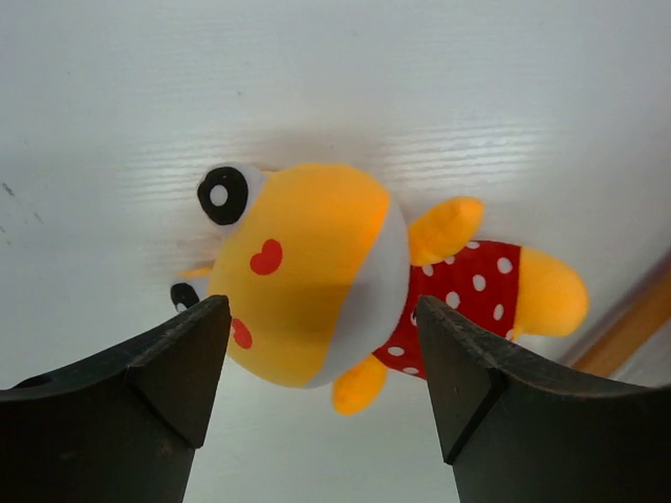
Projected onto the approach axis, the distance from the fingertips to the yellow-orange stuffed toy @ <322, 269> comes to 2.0 centimeters.
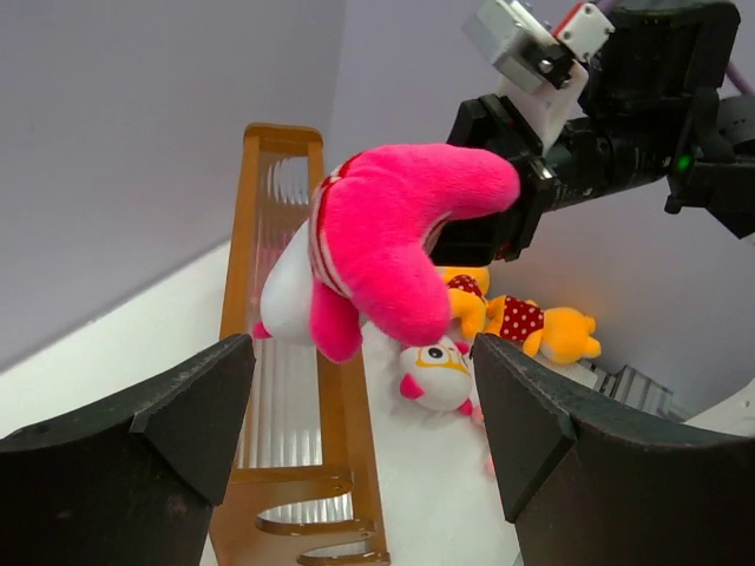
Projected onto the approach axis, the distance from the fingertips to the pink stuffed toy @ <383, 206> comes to 8.0 centimeters.
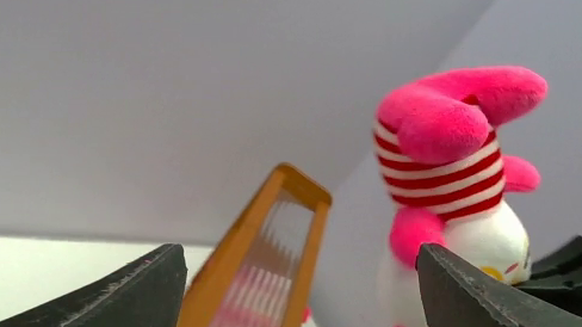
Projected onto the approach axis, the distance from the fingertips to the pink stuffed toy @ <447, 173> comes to 10.8 centimeters.
